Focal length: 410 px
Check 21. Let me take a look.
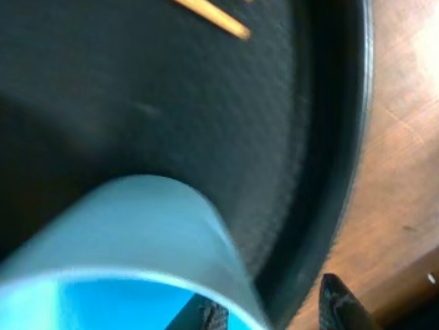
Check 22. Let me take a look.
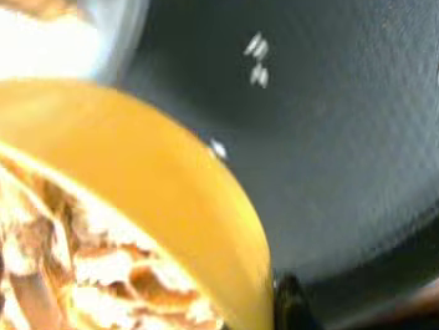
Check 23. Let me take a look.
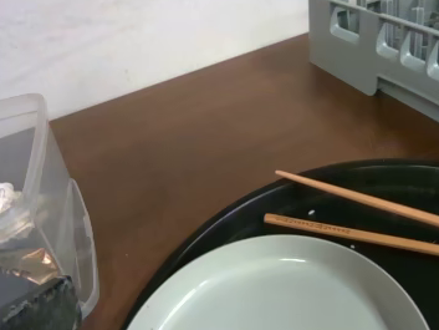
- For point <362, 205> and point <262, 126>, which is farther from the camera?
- point <262, 126>
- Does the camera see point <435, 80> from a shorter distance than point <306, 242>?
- no
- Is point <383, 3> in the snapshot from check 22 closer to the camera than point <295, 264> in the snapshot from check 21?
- yes
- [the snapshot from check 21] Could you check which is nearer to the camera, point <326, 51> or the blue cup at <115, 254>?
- the blue cup at <115, 254>
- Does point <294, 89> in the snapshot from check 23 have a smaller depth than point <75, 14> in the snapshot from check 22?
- no
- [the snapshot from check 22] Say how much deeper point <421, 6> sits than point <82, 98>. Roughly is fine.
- ~5 centimetres
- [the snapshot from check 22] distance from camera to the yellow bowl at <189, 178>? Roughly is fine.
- ~9 centimetres
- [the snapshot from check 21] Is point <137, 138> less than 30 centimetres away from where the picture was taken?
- yes
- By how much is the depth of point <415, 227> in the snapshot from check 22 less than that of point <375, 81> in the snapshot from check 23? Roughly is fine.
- 28 centimetres
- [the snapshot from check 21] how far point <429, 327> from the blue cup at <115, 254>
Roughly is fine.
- ~17 centimetres
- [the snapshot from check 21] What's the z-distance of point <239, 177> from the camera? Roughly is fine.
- ~17 centimetres
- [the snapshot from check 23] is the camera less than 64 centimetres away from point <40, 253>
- yes
